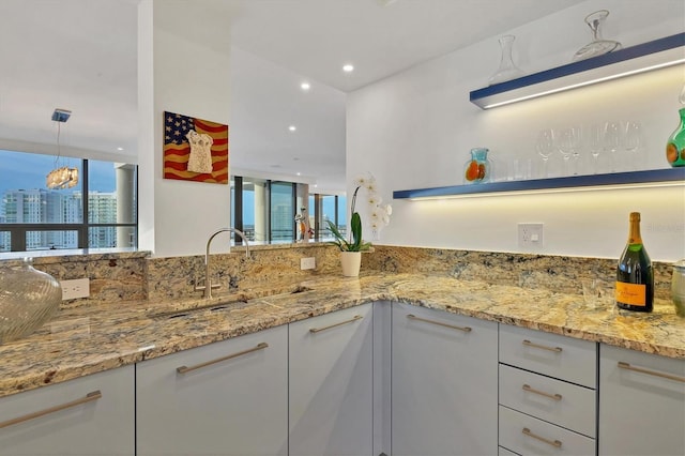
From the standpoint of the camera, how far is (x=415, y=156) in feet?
7.66

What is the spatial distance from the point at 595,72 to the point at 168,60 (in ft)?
6.37

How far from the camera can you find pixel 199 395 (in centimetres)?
107

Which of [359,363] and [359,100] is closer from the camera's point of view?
[359,363]

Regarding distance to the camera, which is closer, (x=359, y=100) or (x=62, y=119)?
(x=359, y=100)

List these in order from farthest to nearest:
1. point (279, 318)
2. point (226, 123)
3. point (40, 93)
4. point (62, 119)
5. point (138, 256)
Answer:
point (62, 119) → point (40, 93) → point (226, 123) → point (138, 256) → point (279, 318)

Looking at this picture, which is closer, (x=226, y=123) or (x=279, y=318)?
(x=279, y=318)

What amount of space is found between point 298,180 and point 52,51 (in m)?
6.78

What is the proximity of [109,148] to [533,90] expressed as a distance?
605 cm

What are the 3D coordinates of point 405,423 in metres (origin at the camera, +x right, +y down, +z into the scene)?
(0.29, 0.91, 1.58)

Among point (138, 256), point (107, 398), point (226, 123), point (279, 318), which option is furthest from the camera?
point (226, 123)

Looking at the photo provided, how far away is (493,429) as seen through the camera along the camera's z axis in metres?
1.31

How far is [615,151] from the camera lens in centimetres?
152

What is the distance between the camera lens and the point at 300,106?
11.5 ft

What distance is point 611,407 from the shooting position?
105 centimetres

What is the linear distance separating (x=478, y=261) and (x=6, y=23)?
3112mm

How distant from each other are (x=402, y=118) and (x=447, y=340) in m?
1.59

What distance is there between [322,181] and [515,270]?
8236mm

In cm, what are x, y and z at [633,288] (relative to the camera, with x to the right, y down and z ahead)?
(111, 23, 130)

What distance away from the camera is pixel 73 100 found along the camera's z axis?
10.8 feet

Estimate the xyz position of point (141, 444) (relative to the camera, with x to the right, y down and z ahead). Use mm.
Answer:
(-561, 606, 952)

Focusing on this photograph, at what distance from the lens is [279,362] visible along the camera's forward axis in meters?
1.27

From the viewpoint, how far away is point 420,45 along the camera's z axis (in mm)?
2062
